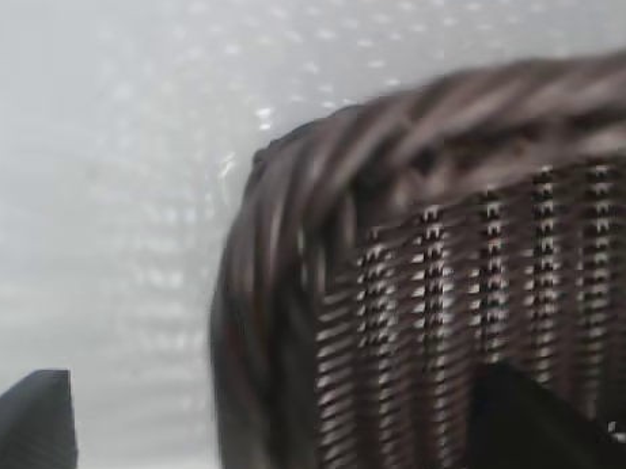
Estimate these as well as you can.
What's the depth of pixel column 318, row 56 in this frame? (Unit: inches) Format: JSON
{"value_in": 8.0}

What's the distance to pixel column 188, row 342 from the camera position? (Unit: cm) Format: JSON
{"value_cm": 21.7}

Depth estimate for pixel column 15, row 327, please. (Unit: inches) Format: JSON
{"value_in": 7.7}

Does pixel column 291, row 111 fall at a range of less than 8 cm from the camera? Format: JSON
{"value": false}

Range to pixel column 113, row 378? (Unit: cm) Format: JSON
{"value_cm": 21.2}

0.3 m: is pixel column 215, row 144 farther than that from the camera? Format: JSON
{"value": false}

